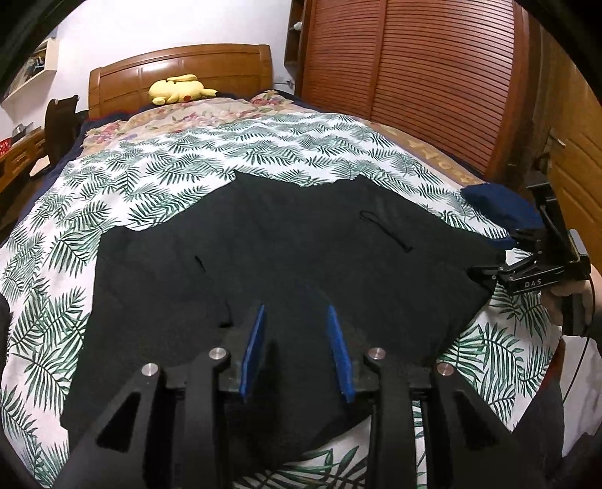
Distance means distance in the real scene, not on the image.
So how far is pixel (232, 396) from pixel (199, 238)?
Answer:
approximately 22.7 centimetres
From where this photo was taken, how far away is pixel (261, 161)?
Answer:
approximately 50.1 centimetres
What is the distance between the camera and pixel (365, 142)?
Answer:
approximately 64.8 centimetres
What is the direct line distance between pixel (146, 420) and pixel (389, 137)?
Answer:
approximately 82.9 centimetres
